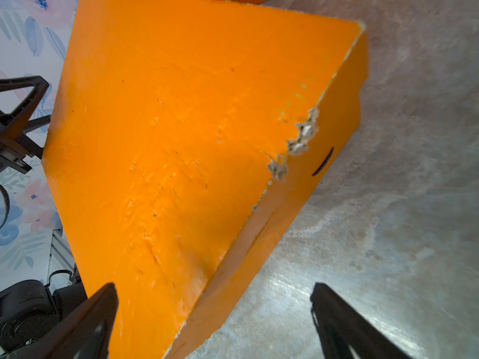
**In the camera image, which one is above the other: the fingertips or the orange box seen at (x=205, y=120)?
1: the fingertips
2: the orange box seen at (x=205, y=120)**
2

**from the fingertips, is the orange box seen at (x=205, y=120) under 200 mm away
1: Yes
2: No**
1

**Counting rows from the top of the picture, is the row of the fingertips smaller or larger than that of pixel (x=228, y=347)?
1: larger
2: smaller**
2

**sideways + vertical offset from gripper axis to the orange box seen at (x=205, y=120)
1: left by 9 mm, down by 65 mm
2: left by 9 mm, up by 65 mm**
2

